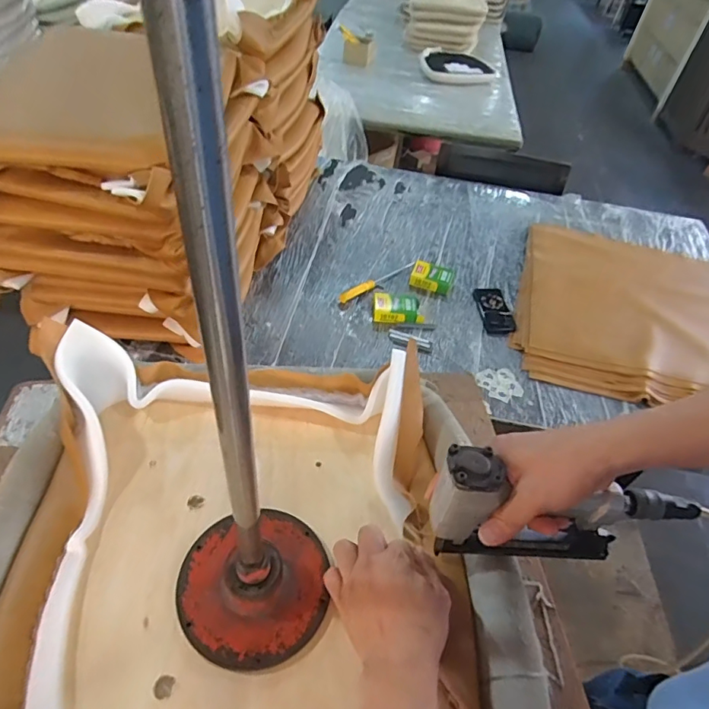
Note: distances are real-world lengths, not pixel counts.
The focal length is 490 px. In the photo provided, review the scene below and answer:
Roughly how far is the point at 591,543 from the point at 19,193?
996 mm

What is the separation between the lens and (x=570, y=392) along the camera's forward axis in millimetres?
1156

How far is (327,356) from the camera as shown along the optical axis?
116.3 cm

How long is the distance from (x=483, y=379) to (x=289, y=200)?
2.504 ft

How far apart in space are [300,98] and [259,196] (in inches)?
18.07

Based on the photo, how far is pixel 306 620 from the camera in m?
0.464

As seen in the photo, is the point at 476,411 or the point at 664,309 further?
the point at 664,309

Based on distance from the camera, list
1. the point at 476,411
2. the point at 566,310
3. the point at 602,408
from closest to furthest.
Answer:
the point at 476,411 → the point at 602,408 → the point at 566,310

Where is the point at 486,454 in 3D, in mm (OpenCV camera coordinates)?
(117, 88, 436)

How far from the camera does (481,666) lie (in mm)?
467

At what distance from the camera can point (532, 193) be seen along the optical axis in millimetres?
1743

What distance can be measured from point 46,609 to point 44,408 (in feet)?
0.995

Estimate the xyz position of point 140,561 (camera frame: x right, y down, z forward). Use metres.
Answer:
(-0.213, 0.205, 0.490)

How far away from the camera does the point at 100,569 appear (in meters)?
0.481

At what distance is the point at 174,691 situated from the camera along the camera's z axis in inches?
16.84

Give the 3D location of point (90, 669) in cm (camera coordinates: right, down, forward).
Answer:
(-23.1, 27.5, 43.1)

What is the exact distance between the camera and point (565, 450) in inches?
16.57

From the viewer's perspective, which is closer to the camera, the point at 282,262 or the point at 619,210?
the point at 282,262

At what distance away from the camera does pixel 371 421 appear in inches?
25.10

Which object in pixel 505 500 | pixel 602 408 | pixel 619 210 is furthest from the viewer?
pixel 619 210

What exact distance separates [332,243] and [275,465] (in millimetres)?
1021

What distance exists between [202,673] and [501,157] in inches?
74.10

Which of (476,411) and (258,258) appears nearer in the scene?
(476,411)
